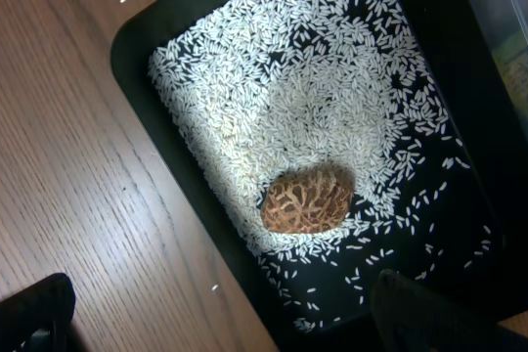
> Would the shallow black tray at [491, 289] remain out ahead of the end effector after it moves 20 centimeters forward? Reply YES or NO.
NO
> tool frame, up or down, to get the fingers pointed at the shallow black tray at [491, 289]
down
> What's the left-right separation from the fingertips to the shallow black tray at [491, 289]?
right: 19.1 centimeters
